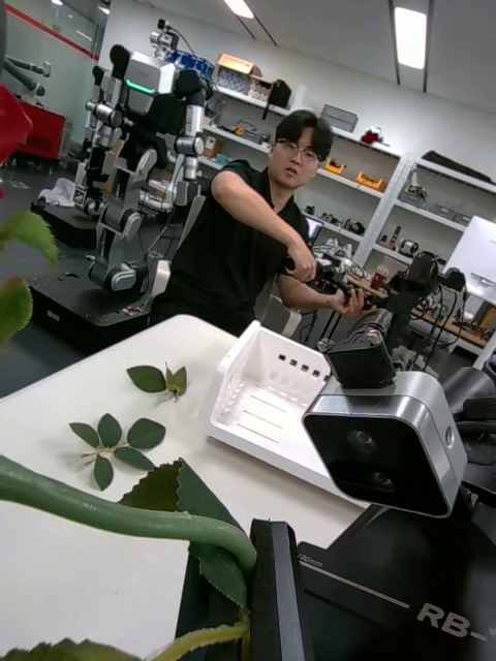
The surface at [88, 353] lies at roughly 2.064 metres from the camera.
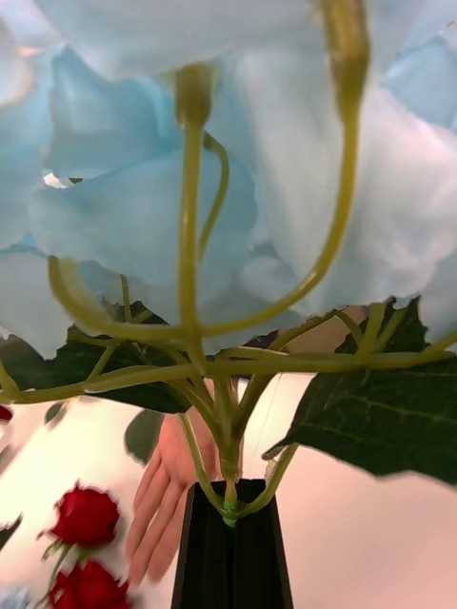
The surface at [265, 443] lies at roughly 0.483 metres from the camera.
